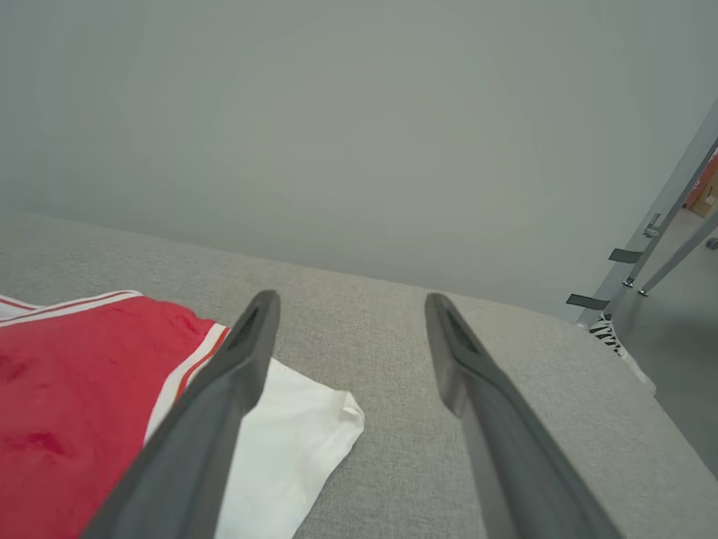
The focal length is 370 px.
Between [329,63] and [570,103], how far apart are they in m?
0.311

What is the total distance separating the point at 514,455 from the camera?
6.3 centimetres

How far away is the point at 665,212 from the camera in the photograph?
1.770ft

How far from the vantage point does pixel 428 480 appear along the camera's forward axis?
0.708 ft

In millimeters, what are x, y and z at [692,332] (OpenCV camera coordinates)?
(1206, 226, 1356)

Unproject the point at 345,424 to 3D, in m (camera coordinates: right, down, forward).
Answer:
(-0.009, 0.096, 0.227)

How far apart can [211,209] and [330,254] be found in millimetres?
212

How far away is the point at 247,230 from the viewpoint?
1.999 ft

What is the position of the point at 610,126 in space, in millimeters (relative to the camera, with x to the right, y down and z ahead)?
(324, -185, 482)

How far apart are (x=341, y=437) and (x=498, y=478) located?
0.571 ft

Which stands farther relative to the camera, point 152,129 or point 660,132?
point 152,129

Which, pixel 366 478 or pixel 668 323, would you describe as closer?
pixel 366 478

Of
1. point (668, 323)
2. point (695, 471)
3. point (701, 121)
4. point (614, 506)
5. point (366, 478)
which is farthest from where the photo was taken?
point (668, 323)

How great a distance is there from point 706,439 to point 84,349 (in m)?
1.331

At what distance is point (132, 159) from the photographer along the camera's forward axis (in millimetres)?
563

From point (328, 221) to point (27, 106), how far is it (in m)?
0.513

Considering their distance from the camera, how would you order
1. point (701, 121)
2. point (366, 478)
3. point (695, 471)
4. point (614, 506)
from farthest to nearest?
point (701, 121), point (695, 471), point (614, 506), point (366, 478)

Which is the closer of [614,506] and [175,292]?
[614,506]

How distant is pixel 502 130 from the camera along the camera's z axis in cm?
49.6

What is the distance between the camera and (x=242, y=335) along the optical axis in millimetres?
89

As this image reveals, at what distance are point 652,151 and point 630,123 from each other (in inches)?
2.11

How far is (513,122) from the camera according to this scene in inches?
19.31

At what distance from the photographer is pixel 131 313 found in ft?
0.798
